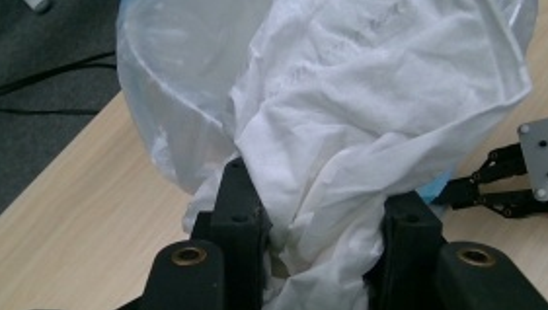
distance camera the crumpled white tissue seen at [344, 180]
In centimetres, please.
8.6 cm.
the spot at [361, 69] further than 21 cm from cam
No.
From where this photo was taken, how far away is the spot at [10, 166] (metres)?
1.296 m.
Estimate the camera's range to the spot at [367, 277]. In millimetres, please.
88 mm.
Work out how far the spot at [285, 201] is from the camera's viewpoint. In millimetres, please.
89 mm.
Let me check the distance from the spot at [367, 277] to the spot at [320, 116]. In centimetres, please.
3.6 cm.
